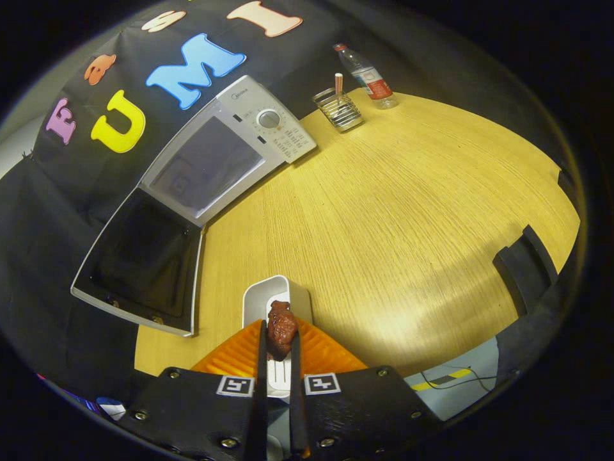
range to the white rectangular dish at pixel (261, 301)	231 mm.
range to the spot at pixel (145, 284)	267 mm.
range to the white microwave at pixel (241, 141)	379 mm.
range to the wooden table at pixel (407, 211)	235 mm.
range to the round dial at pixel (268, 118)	329 mm.
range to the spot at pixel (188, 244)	435 mm.
